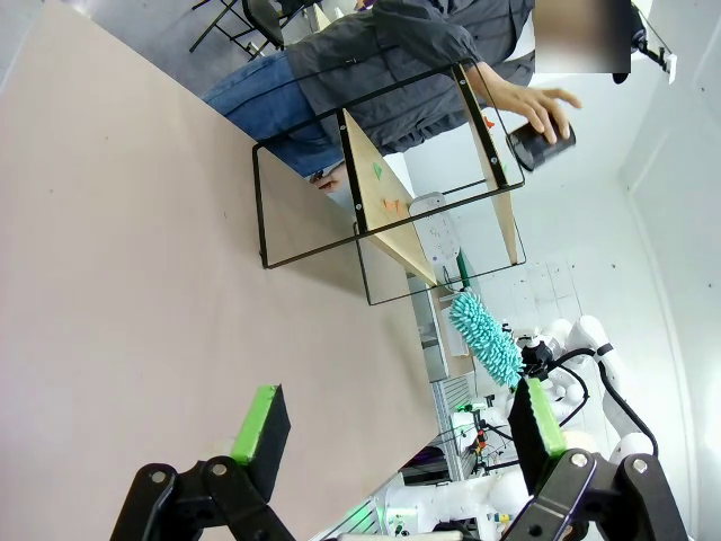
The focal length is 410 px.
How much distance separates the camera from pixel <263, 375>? It's about 486 millimetres away.
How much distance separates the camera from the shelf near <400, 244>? It's about 635 millimetres away.
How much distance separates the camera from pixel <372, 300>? It's about 943 millimetres away.
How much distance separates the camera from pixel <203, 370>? It's about 395 millimetres away.
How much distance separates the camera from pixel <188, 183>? It's about 452 millimetres away.
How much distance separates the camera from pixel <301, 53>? It's about 754 millimetres away.
